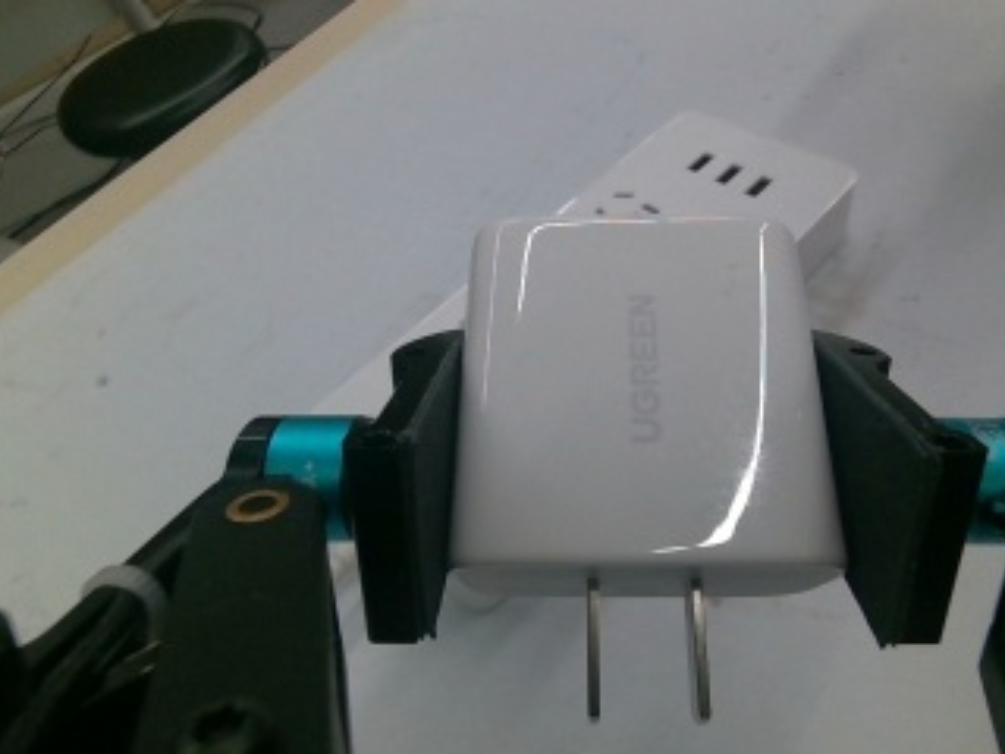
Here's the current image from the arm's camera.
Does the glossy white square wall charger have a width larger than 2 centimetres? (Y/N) Y
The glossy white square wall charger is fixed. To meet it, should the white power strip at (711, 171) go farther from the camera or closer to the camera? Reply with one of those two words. closer
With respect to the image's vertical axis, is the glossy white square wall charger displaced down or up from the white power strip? down
